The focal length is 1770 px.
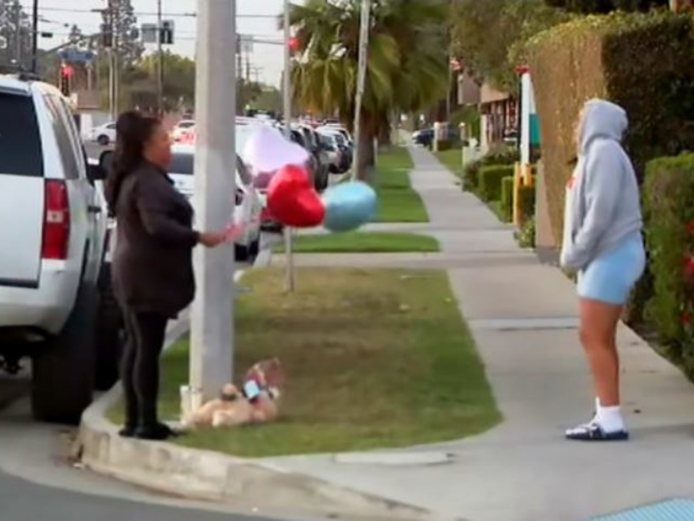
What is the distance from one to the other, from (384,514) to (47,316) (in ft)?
9.90

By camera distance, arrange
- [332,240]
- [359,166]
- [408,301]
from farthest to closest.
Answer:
[359,166] > [332,240] > [408,301]

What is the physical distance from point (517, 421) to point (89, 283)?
109 inches

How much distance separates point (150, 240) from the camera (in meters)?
9.03

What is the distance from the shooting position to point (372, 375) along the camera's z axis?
1165 centimetres

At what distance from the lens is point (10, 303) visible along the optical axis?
32.7 feet

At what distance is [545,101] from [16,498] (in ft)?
38.3

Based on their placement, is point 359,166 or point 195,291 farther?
point 359,166

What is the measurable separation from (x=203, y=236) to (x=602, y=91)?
7036 millimetres

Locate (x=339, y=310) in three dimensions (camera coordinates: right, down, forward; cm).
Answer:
(-7, 45, 1620)

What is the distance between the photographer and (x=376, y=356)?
41.5ft

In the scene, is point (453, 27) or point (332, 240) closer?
point (332, 240)

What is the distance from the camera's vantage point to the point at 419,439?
928cm

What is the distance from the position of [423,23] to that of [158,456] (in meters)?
40.0

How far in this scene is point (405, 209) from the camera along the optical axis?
36.3 metres

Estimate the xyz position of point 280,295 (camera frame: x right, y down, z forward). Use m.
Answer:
(-0.67, 0.35, 17.67)

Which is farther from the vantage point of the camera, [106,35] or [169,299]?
[106,35]

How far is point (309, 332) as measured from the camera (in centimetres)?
1433

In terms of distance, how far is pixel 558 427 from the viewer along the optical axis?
971cm

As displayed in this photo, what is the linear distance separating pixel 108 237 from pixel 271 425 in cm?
393

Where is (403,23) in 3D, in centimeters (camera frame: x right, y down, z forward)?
(153, -636, 4758)

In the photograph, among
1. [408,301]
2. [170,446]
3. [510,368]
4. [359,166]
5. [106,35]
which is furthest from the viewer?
[106,35]

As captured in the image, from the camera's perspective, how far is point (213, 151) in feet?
31.8
